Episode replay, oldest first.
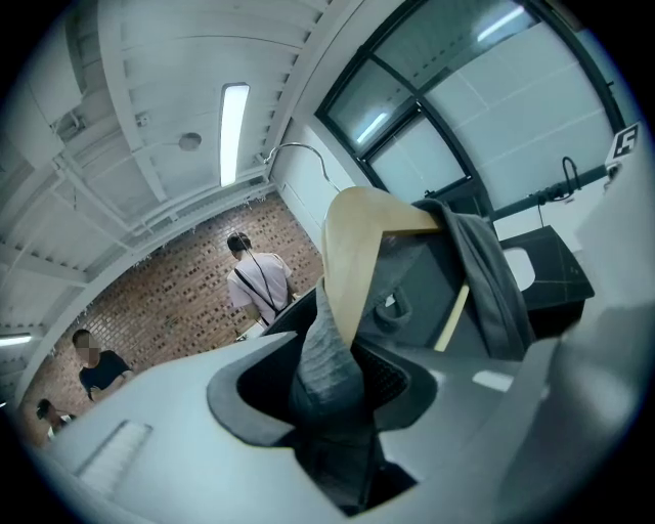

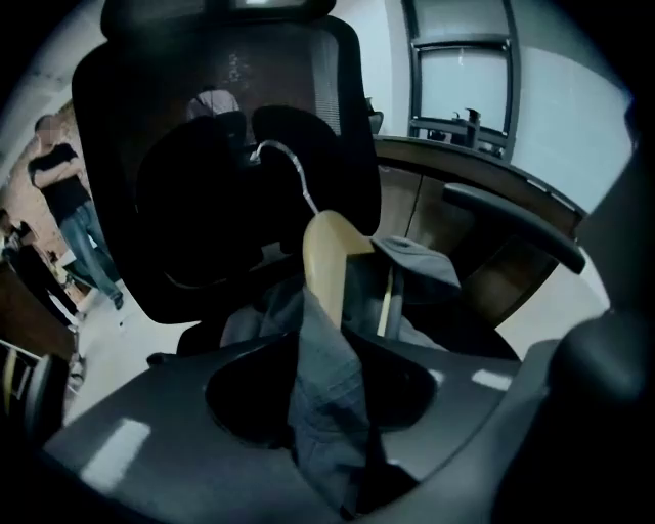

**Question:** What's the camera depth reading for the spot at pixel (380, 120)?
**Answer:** Approximately 1.05 meters

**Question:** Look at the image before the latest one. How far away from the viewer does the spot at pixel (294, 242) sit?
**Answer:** Approximately 2.51 meters

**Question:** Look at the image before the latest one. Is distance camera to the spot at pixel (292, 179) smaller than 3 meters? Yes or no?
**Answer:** Yes

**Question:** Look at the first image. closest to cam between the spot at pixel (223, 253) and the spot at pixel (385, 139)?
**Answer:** The spot at pixel (385, 139)

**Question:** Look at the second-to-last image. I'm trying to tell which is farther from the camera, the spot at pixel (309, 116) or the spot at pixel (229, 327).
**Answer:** The spot at pixel (229, 327)

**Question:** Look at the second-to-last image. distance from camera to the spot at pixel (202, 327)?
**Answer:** Approximately 1.59 meters

